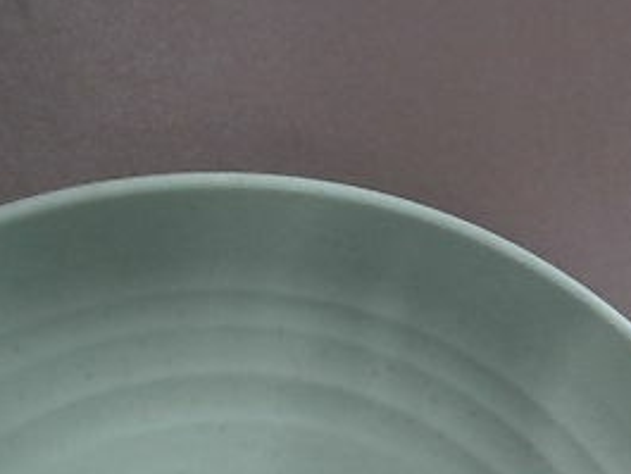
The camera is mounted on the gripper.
1. Has the spot at pixel <248, 151> got more than 40 centimetres of space between it and the camera? Reply YES or NO.
NO
2. Estimate how far from the lens the spot at pixel <482, 444> is.
21.2 centimetres
3. Give me the range from the camera to the spot at pixel <298, 441>.
20.6 centimetres
4. How far off is the spot at pixel <603, 191> from the spot at pixel <298, 441>?
9.1 centimetres
5. How far off is the spot at pixel <227, 239> from whoever took this picture?
19.6 centimetres
6. What is the distance between the camera and the spot at pixel <603, 191>?
24.3 centimetres
7. Tell me how far it is between the spot at pixel <482, 444> and the spot at pixel <227, 239>.
6.4 centimetres
